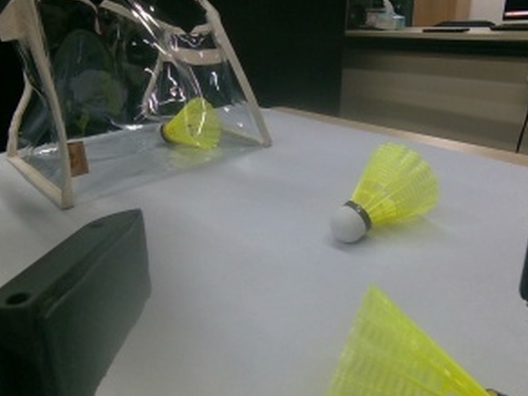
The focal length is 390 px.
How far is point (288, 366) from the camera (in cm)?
19.0
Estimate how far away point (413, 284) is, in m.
0.242
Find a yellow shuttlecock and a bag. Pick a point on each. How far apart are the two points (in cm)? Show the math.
Yellow shuttlecock: at (192, 129), depth ≈ 48.2 cm
Bag: at (136, 111), depth ≈ 45.4 cm
Gap in the image plane ≈ 6.0 cm
Depth gap = 48.2 - 45.4 = 2.8 cm
Distance = √(gap in the image plane² + depth gap²) = √(6.0² + 2.8²) = 6.6 cm
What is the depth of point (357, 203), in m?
0.289
